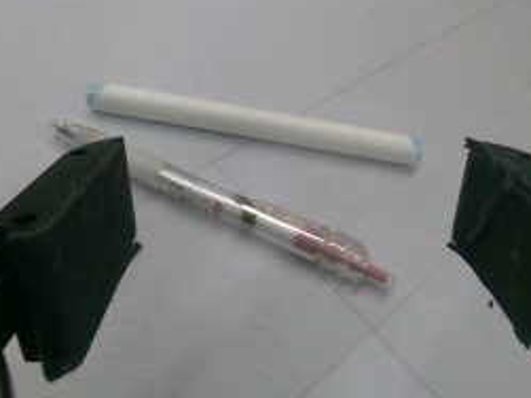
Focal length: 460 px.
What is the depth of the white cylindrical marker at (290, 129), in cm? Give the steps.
Actual size ~ 14.6 cm
Edge pixels: (87, 94), (421, 152)
Size in the image = sqrt((421 - 87)**2 + (152 - 94)**2) = 339 px
Depth = focal length * actual size / size in the image = 460 * 14.6 / 339 = 19.8 cm
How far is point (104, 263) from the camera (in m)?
0.096
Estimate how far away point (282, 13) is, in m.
0.257
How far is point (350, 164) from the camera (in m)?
0.201
